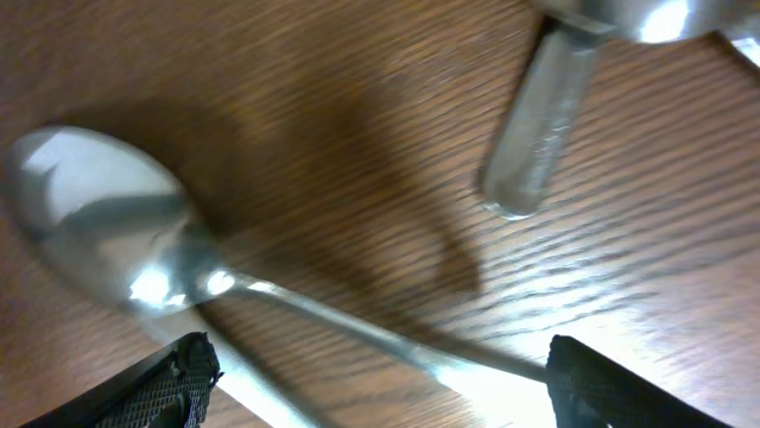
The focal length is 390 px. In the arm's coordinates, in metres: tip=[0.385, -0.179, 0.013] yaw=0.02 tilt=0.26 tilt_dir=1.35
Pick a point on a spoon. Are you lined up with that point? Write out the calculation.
Spoon: at (103, 212)
Spot straight below the gripper: (371, 316)
Error right in the picture: about -0.073 m
Error up in the picture: about 0.032 m
Picture right, in the arm's axes = (cos(yaw), sin(yaw)) = (cos(0.02), sin(0.02)) = (1.000, 0.020)
Picture up, in the arm's axes = (-sin(yaw), cos(yaw)) = (-0.020, 1.000)
Move = error right * picture right + error up * picture up = -0.073 * (1.000, 0.020) + 0.032 * (-0.020, 1.000) = (-0.074, 0.031) m
Target = tip + move = (0.385, -0.179) + (-0.074, 0.031) = (0.311, -0.148) m
Length of the move = sqrt((-0.074)^2 + 0.031^2) = 0.080 m
Lined up (within 0.02 m)? 0.080 >= 0.02, so no
